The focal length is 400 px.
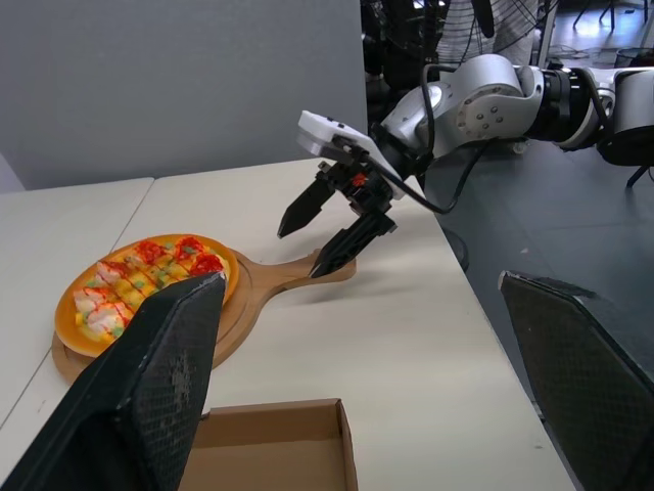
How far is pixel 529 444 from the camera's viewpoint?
0.262 metres

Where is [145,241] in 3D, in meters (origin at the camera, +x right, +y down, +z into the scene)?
(-0.197, -0.005, 0.434)

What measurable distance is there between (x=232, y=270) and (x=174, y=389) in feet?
1.092

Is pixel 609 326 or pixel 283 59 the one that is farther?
pixel 283 59

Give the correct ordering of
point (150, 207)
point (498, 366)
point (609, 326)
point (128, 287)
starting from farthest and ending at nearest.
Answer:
point (150, 207) → point (128, 287) → point (498, 366) → point (609, 326)

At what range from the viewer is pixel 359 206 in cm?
34.5

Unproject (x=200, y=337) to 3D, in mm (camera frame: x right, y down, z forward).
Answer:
(-27, 19, 84)

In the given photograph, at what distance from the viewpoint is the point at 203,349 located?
87 millimetres

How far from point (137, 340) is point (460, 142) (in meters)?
0.333

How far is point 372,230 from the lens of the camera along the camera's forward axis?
13.79 inches

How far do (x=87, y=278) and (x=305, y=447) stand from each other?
0.915 feet

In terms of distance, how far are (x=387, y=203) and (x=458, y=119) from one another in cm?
8.9

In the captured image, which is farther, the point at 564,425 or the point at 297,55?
the point at 297,55

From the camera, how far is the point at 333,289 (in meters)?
0.392

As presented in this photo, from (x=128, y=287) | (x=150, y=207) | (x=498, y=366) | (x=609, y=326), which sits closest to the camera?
(x=609, y=326)

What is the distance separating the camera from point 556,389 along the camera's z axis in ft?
0.261

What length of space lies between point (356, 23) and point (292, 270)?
0.391 m

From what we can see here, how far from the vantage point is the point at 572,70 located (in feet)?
1.075

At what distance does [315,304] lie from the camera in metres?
0.380

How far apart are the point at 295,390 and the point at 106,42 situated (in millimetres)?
567

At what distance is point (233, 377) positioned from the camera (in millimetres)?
323

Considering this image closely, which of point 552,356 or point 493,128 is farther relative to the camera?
point 493,128

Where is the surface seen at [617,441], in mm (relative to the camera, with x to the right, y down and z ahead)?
(46, 31, 63)
